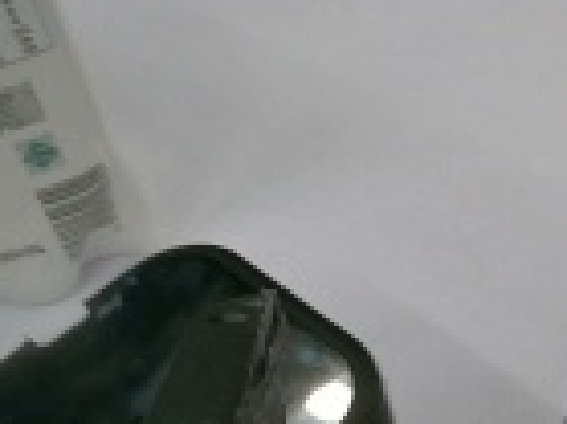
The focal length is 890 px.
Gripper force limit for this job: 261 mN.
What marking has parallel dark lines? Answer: A striped patch that looks like a barcode is printed on the pale object at the left.
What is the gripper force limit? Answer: The gripper force limit is 261 mN.
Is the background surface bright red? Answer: No, the background surface is a plain whitish grey.
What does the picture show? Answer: A blurry close view shows a dark, glossy object with rounded corners at the bottom and a pale, printed container-like object at the left, on a plain whitish surface.
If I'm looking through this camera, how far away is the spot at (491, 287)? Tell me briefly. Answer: Somewhere near 27.4 centimeters.
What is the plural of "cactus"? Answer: The plural of "cactus" is "cacti" or "cactuses".
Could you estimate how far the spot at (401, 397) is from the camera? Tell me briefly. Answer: Around 25.2 centimeters.
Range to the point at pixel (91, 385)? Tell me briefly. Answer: Looks like 17.4 centimeters.
